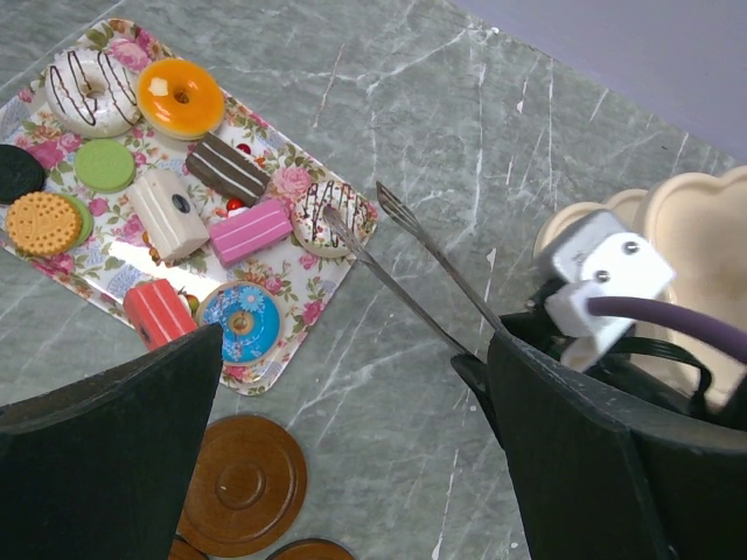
To reach the floral tray at (x=112, y=261) from the image centre, should the gripper move away from or towards the image's right edge? away from
With pixel columns counted from the left edge, is the orange doughnut at (x=180, y=98)'s column minus the centre column negative or positive? negative
